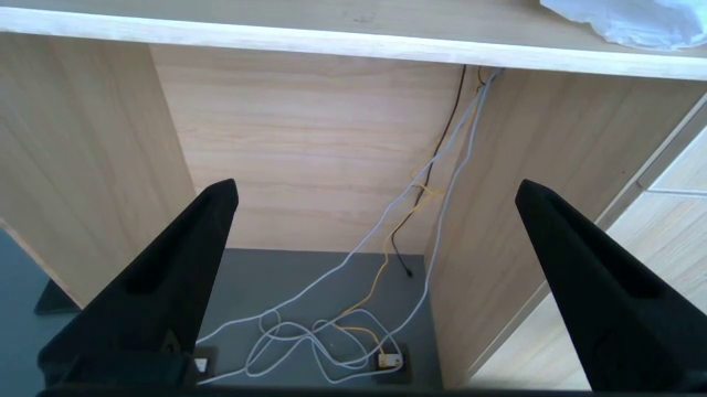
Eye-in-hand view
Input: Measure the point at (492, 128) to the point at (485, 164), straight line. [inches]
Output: My estimate is 3.1 inches.
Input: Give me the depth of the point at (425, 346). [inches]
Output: I'd say 41.8 inches.
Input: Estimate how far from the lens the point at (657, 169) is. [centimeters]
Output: It's about 40.3 centimeters away.
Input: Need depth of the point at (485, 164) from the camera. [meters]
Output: About 0.773 meters.
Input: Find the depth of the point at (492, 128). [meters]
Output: It's roughly 0.742 meters from the lens.
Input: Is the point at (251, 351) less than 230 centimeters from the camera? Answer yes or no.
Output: yes
